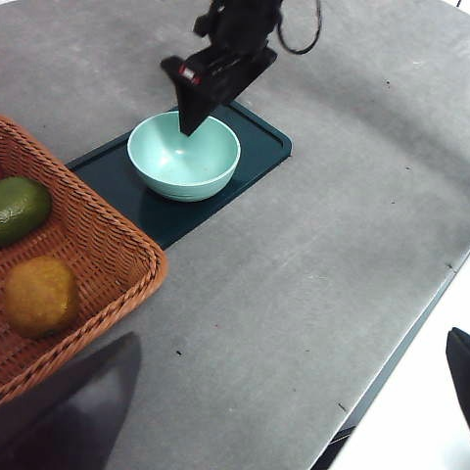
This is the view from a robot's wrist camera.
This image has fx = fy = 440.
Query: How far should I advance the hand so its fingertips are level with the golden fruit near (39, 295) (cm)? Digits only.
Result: 22.3
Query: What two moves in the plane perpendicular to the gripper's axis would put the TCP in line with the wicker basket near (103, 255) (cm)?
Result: 18.8 left, 9.9 down
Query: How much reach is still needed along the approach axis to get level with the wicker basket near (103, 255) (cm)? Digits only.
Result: 29.6
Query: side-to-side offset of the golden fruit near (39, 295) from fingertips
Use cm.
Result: 21.2 left
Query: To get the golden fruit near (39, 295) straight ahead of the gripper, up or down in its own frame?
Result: down
